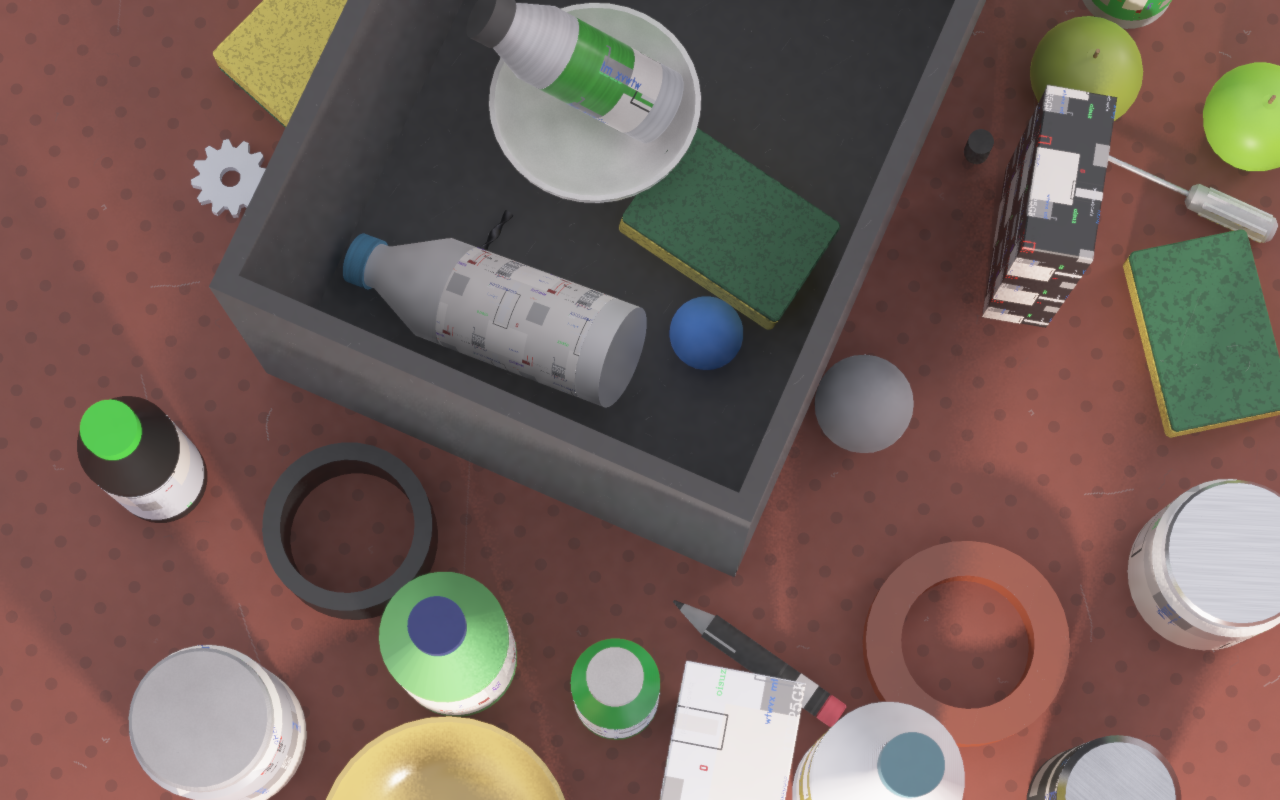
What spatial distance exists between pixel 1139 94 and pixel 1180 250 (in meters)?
0.107

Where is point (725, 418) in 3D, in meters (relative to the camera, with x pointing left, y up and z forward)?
(-0.050, -0.011, 1.576)

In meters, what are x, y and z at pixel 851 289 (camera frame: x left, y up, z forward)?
(-0.108, 0.056, 1.368)

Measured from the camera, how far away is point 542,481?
4.994ft

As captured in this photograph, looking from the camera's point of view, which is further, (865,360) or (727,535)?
(865,360)

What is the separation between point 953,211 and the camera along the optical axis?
160.3 centimetres

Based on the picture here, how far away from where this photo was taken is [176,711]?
1412mm

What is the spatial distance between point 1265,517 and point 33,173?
2.440 ft

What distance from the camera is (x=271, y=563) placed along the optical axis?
151.4 centimetres

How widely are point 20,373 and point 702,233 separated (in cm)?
41.1

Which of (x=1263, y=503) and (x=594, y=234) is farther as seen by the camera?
(x=594, y=234)

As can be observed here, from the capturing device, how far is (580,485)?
1.474m

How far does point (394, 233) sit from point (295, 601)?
225 millimetres

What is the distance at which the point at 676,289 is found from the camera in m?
1.591

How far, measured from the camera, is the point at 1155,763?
1420 millimetres

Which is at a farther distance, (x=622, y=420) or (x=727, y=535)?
(x=622, y=420)

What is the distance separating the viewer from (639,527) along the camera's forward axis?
5.026 ft
